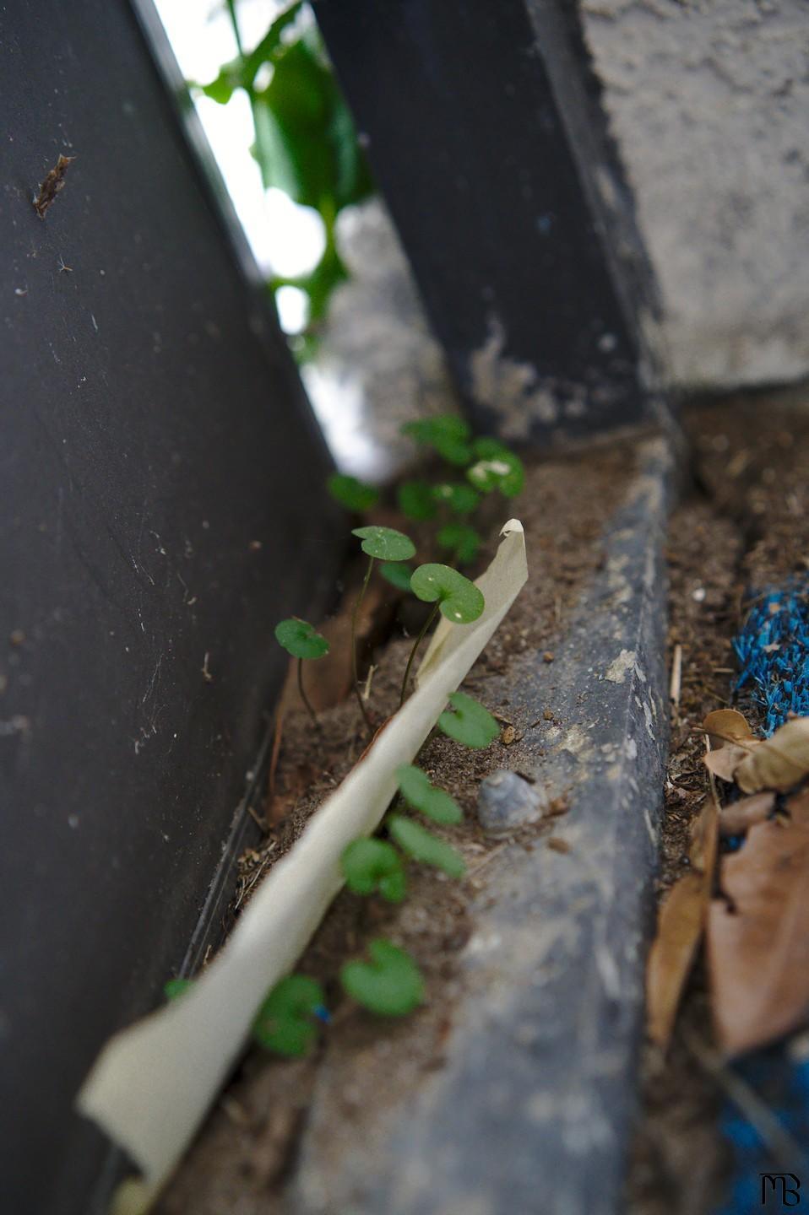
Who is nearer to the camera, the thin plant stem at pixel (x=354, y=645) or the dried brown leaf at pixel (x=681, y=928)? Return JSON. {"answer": "dried brown leaf"}
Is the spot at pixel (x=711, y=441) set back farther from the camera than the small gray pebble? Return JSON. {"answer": true}
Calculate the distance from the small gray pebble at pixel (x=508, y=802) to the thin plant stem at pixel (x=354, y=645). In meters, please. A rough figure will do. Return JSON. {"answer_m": 0.06}
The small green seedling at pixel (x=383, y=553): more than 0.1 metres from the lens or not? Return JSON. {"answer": true}
